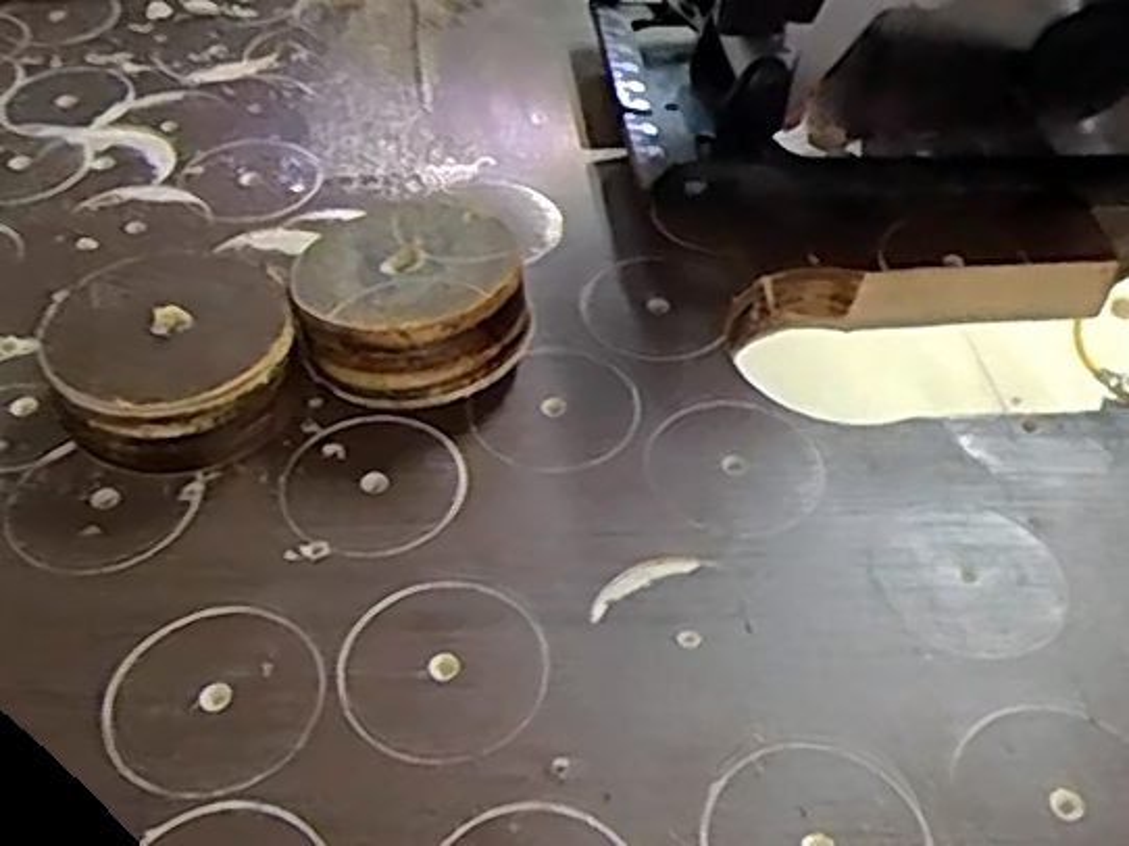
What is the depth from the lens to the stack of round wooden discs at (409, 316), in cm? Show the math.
Edges: (292, 302), (528, 302)
True size parallel to the image plane: about 4.8 cm
Size in the image = 528 - 292 = 236 px
Focal length: about 1170 px
Depth = focal length * true size / size in the image = 1170 * 4.8 / 236 = 23.8 cm
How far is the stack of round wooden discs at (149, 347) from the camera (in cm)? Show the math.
Edges: (36, 354), (292, 354)
True size parallel to the image plane: about 5.1 cm
Size in the image = 292 - 36 = 256 px
Depth = focal length * true size / size in the image = 1170 * 5.1 / 256 = 23.3 cm
